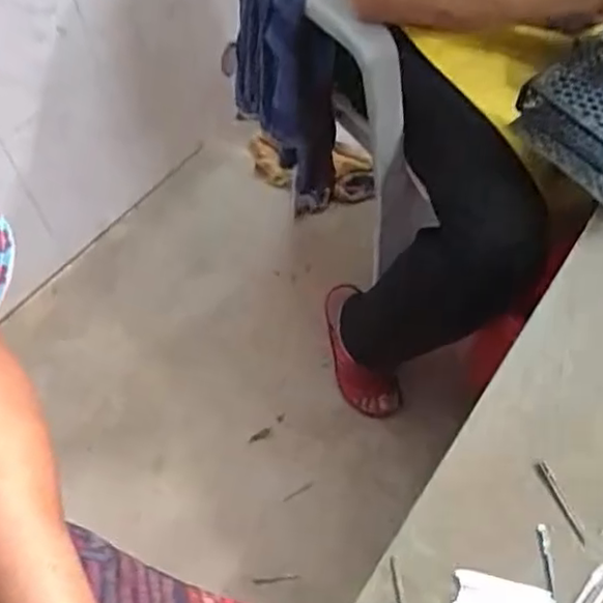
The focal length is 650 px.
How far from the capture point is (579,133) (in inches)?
24.26

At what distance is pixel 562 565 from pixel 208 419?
74.2 centimetres

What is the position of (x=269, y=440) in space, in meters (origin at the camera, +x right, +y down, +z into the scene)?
(-0.051, 0.236, 1.088)

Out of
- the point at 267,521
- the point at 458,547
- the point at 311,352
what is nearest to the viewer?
the point at 458,547

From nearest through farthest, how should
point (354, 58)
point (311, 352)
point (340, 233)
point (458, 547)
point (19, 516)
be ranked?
1. point (19, 516)
2. point (458, 547)
3. point (354, 58)
4. point (311, 352)
5. point (340, 233)

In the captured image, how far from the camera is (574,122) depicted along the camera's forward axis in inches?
24.20

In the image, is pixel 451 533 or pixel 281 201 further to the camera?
pixel 281 201

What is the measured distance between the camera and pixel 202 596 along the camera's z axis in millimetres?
489

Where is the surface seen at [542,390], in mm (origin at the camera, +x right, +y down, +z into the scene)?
(200, 74, 527)

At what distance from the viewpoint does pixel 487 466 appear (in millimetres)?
495

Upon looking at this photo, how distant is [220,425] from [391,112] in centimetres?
61.5

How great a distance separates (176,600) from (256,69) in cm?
58.5

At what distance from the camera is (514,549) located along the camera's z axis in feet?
1.530

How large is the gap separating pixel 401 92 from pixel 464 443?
0.381 metres

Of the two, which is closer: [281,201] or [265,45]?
[265,45]

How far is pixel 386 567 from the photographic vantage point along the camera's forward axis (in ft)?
1.522

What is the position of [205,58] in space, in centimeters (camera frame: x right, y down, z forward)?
(-17.6, -45.1, 125.3)

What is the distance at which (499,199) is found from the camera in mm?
751

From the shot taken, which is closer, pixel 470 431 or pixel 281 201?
pixel 470 431

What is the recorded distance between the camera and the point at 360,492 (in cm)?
102.0

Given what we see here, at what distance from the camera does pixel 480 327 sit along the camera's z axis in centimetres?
88.0

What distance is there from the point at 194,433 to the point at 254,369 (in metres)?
0.150

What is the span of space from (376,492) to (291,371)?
25.9 centimetres
